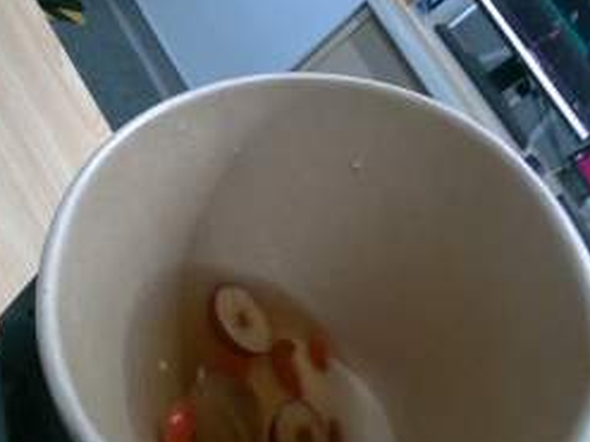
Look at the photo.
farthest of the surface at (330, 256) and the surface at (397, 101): the surface at (330, 256)
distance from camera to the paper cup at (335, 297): 137 millimeters
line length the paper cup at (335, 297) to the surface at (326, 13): 1423 millimeters
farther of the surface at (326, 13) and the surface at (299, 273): the surface at (326, 13)
